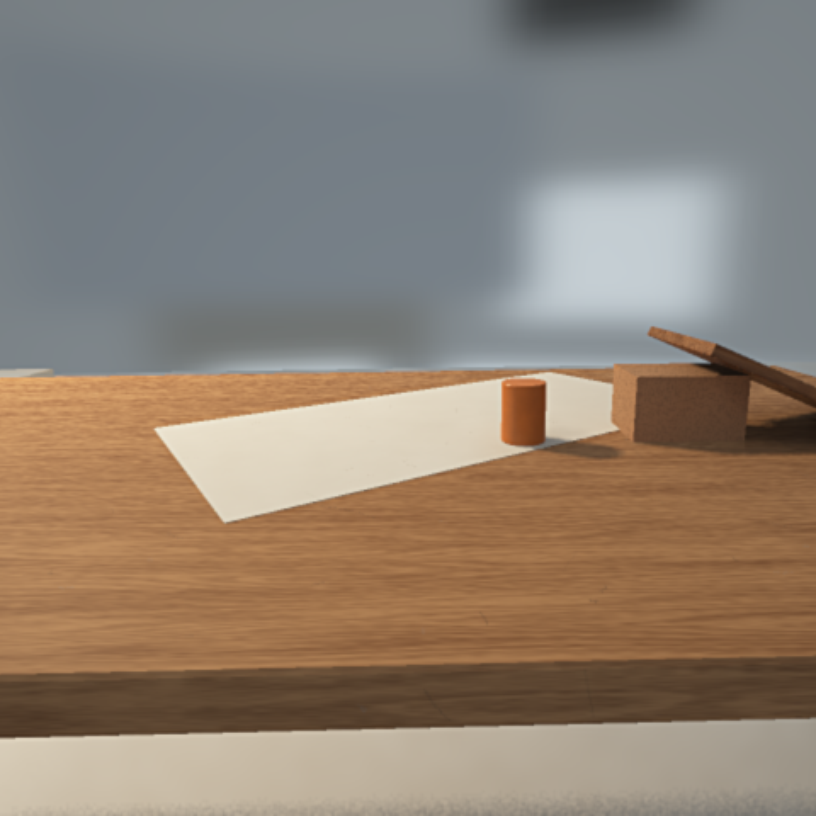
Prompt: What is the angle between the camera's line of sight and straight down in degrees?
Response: 77°.

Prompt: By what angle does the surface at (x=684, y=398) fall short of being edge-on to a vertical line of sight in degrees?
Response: 0°.

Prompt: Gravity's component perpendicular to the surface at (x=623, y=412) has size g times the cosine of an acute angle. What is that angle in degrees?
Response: 90°.

